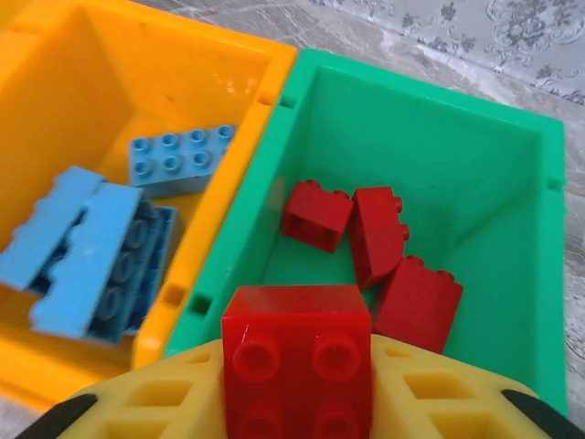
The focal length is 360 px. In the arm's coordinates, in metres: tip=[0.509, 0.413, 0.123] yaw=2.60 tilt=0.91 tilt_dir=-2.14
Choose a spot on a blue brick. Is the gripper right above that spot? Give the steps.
Blue brick: pixel (88, 302)
Going straight down, the gripper lands at: (297, 355)
Error right in the image: about -0.077 m
Error up in the image: about 0.023 m
Image right, in the arm's axes = (cos(yaw), sin(yaw)) = (cos(2.60), sin(2.60)) = (-0.857, 0.516)
Image up, in the arm's axes = (-sin(yaw), cos(yaw)) = (-0.516, -0.857)
Move = error right * image right + error up * image up = -0.077 * (-0.857, 0.516) + 0.023 * (-0.516, -0.857) = (0.054, -0.059) m
Goal = tip + move = (0.509, 0.413) + (0.054, -0.059) = (0.563, 0.354) m
Distance to move = sqrt(0.054^2 + (-0.059)^2) = 0.080 m
Lined up (within 0.02 m)? 0.080 >= 0.02, so no
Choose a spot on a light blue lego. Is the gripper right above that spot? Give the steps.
Light blue lego: pixel (171, 165)
Going straight down, the gripper lands at: (297, 355)
Error right in the image: about -0.066 m
Error up in the image: about 0.108 m
Image right, in the arm's axes = (cos(yaw), sin(yaw)) = (cos(2.60), sin(2.60)) = (-0.857, 0.516)
Image up, in the arm's axes = (-sin(yaw), cos(yaw)) = (-0.516, -0.857)
Move = error right * image right + error up * image up = -0.066 * (-0.857, 0.516) + 0.108 * (-0.516, -0.857) = (0.001, -0.127) m
Goal = tip + move = (0.509, 0.413) + (0.001, -0.127) = (0.510, 0.286) m
Distance to move = sqrt(0.001^2 + (-0.127)^2) = 0.127 m
Lined up (within 0.02 m)? 0.127 >= 0.02, so no
